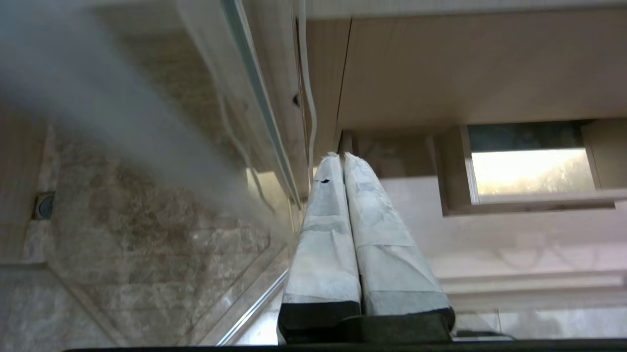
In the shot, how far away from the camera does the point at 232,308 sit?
0.913 meters

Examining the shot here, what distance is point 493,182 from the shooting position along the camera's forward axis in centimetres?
79.9

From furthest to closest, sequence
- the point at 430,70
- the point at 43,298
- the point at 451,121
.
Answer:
the point at 43,298, the point at 451,121, the point at 430,70

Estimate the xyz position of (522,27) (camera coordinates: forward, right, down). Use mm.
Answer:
(336, 225, -171)

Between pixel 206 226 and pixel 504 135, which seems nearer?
pixel 504 135

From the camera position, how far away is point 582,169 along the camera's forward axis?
804 millimetres

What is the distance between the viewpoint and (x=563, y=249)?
0.741 metres

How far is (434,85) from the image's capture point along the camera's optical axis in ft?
1.494

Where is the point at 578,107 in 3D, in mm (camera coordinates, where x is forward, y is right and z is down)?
(556, 470, -139)

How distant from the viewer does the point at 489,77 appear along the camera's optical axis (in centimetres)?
43.9

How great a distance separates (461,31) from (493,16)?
3.2cm

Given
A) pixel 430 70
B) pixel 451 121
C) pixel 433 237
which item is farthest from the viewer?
pixel 433 237

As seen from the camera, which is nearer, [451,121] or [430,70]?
[430,70]

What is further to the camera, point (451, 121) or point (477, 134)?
point (477, 134)

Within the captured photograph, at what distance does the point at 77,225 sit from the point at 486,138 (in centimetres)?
121.8

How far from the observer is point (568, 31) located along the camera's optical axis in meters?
0.347

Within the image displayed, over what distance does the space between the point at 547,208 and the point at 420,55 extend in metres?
0.614

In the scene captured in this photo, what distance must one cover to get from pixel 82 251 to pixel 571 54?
1.216 meters

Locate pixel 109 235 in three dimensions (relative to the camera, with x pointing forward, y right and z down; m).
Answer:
(0.963, -0.617, 0.152)

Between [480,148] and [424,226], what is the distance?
0.902 feet

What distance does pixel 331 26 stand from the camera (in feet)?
1.067

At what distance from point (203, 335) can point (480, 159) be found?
899 mm

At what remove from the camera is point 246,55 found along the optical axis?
240 millimetres
